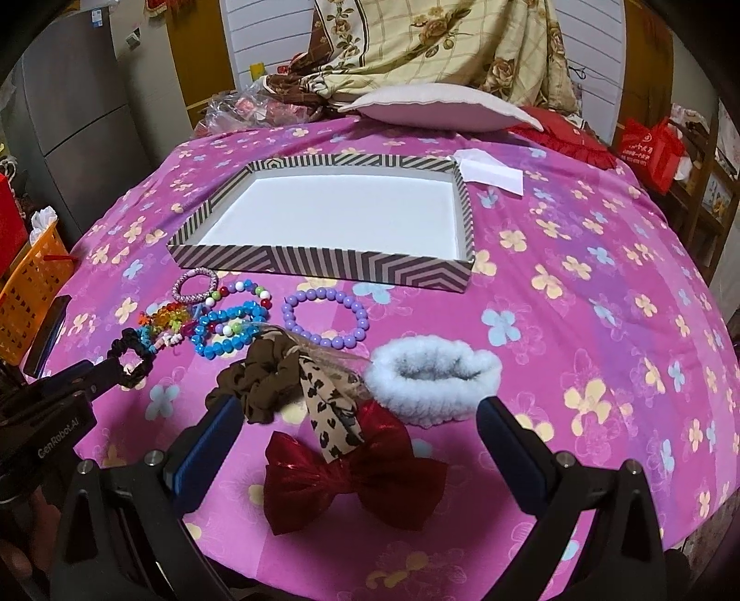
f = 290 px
Question: How far does the striped tray at x=366, y=273 lie from the point of view of this shot?
A: 24.8 cm
B: 16.1 cm
C: 58.3 cm
D: 38.0 cm
Answer: A

Question: How far does the spot at pixel x=398, y=544 lie from the point of view of this shot?
A: 25.6 cm
B: 6.4 cm
C: 3.2 cm
D: 12.8 cm
Answer: D

Question: How far does the spot at pixel x=326, y=498 lie from the point of view of this shot?
A: 3.6 cm
B: 28.6 cm
C: 7.2 cm
D: 14.4 cm
Answer: D

Question: How far does the spot at pixel x=471, y=312 lie from the point of view of this shot?
A: 11.4 cm
B: 5.6 cm
C: 46.2 cm
D: 22.9 cm
Answer: D

Question: How far does the spot at pixel x=488, y=277 lie from the point of view of this shot?
A: 25.0 cm
B: 49.3 cm
C: 12.7 cm
Answer: A

Question: How far does the spot at pixel x=165, y=356 lie from the point of view of this shot?
A: 42.6 cm
B: 81.1 cm
C: 22.4 cm
Answer: C

Question: is the spot at pixel x=156, y=156 further away than 80 cm from cam
A: No
B: Yes
Answer: B

Question: How far away does the spot at pixel x=245, y=524 sit from the point where this was shot?
A: 4.0 cm
B: 2.1 cm
C: 13.8 cm
D: 7.4 cm
Answer: C

